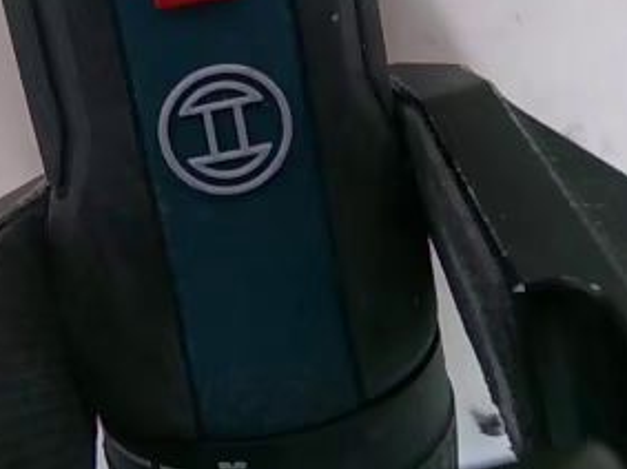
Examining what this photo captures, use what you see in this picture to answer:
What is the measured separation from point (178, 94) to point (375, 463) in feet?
0.133

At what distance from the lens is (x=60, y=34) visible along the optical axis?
7.1 cm

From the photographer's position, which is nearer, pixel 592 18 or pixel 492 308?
pixel 492 308

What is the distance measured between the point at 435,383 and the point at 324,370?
0.56 inches

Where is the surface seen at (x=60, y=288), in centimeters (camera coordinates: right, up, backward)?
(-2.5, -0.5, -8.4)

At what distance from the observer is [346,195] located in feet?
0.261

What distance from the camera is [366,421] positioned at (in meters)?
0.087

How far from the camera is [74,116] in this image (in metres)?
0.074

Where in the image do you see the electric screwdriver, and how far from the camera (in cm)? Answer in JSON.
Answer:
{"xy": [196, 27], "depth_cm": 7.1}

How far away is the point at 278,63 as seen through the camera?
2.90 inches

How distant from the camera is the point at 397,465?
9.1cm

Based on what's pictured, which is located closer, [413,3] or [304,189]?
[304,189]

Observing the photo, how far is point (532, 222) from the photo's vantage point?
0.068m

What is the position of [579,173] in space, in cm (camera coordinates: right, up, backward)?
(2.0, 0.5, -7.2)

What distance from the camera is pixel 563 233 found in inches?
2.65

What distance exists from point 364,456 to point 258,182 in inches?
1.14

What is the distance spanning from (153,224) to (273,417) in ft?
0.070
